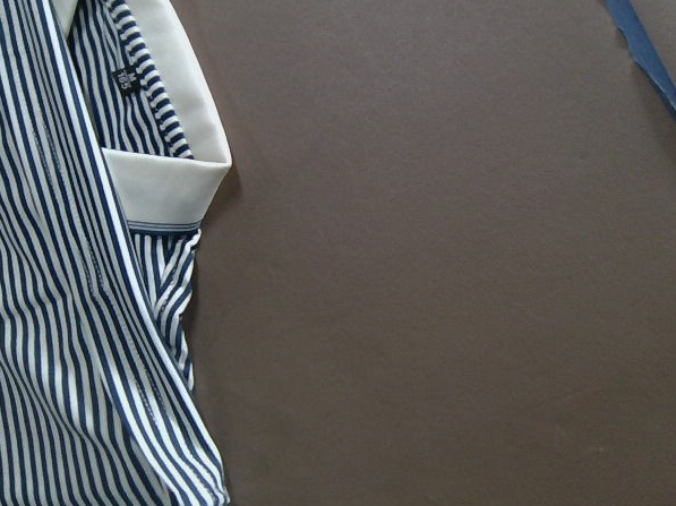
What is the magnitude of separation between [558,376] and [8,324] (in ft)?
0.912

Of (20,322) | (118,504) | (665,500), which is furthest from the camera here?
(20,322)

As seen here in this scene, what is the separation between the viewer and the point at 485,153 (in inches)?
9.60

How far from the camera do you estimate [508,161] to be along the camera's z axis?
241 millimetres

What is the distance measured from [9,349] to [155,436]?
9.5 centimetres

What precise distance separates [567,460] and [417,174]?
5.61 inches

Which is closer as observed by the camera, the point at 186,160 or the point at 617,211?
the point at 617,211

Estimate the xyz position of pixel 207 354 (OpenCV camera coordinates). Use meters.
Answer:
(-0.065, 0.051, 0.262)

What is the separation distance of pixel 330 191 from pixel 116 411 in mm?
152

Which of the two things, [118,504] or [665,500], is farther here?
[118,504]

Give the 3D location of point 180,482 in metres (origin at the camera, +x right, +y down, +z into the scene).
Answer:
(-0.073, 0.107, 0.245)

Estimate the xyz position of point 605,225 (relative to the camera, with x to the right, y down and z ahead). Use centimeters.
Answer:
(11.8, -1.2, 23.1)

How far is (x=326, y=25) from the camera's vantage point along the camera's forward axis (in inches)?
10.39

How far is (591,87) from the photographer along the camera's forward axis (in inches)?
9.33

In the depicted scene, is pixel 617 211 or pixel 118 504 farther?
pixel 118 504

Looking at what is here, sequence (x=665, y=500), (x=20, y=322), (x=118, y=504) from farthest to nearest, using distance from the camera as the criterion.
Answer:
(x=20, y=322), (x=118, y=504), (x=665, y=500)

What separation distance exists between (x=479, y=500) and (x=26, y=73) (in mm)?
314

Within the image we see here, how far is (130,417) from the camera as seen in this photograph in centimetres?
25.1

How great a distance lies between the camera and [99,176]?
0.866 feet

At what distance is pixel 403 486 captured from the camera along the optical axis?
0.238 m

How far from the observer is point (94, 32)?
288 mm

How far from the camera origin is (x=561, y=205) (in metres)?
0.236

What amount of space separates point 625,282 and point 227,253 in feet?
0.608
